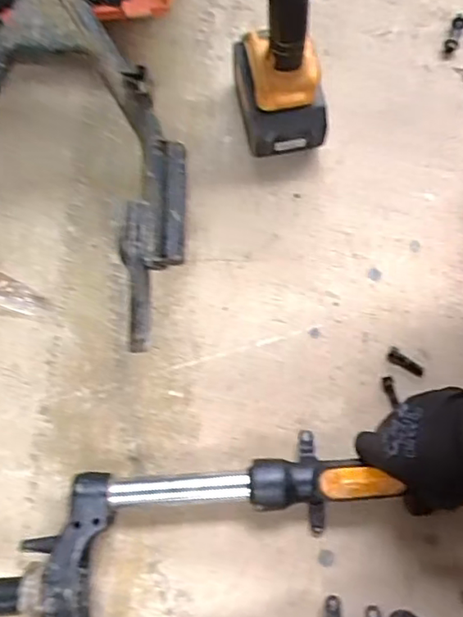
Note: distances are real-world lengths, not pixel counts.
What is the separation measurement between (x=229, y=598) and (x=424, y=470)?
20.6 centimetres

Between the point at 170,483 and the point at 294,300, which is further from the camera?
the point at 294,300

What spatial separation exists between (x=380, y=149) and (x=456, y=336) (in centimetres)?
21.6

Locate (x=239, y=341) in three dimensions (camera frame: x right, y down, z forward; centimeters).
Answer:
(0.8, 3.2, 56.8)

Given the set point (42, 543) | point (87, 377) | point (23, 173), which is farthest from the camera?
point (23, 173)

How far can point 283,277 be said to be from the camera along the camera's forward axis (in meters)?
0.59

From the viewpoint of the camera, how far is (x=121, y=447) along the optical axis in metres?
0.54

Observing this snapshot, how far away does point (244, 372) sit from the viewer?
55.8 cm

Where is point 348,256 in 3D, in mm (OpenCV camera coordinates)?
(120, -53, 595)

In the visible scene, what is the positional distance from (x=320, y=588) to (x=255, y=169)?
41.4 centimetres

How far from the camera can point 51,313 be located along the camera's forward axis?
1.917 feet

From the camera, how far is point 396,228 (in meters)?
0.60

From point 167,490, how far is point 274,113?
367 mm

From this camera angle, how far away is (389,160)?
0.62m

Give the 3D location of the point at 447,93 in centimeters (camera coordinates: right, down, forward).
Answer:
(24.2, -24.0, 64.9)

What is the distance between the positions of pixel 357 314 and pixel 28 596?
1.223 feet

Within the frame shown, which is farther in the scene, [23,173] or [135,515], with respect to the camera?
[23,173]

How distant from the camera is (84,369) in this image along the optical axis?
22.23 inches

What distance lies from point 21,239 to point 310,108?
32.6 centimetres

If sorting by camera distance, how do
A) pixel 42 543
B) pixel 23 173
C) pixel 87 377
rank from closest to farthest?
pixel 42 543, pixel 87 377, pixel 23 173

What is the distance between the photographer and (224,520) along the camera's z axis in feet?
1.69

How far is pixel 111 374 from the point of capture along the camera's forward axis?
0.56 m
